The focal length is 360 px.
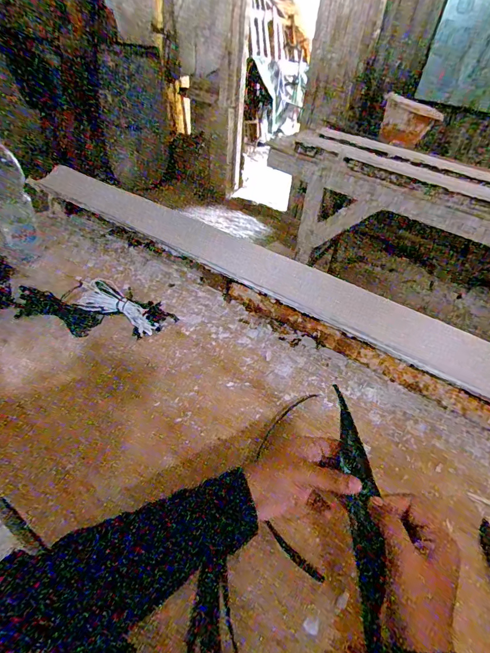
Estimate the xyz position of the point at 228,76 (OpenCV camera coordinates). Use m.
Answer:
(-0.104, -1.613, 2.309)

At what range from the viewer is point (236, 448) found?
0.45 metres

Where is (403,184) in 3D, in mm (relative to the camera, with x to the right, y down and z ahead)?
(556, -497, 1256)

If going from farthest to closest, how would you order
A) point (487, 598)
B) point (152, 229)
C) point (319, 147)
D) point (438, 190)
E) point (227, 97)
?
point (227, 97)
point (319, 147)
point (438, 190)
point (152, 229)
point (487, 598)

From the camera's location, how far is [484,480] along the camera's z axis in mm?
454

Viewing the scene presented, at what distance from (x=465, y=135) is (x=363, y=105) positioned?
527mm

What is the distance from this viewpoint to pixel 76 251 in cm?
77.3

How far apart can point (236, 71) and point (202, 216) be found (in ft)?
3.02

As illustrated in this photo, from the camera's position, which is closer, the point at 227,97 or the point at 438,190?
the point at 438,190

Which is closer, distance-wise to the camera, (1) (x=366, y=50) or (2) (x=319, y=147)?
(2) (x=319, y=147)

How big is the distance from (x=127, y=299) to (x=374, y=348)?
39.8 cm

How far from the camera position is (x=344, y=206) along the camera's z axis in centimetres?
139.1

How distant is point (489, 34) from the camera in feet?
5.31

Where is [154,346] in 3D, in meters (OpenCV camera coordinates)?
(-0.142, 0.032, 0.561)

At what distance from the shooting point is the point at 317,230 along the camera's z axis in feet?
4.88

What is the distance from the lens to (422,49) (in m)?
1.80

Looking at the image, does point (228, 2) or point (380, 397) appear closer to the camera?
point (380, 397)

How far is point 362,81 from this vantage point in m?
1.83

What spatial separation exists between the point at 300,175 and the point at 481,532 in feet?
4.39

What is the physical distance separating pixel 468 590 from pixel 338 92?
7.063ft

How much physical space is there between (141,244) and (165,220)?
380 mm

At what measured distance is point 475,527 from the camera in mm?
409

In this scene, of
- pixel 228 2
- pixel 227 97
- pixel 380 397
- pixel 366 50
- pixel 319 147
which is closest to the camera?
pixel 380 397
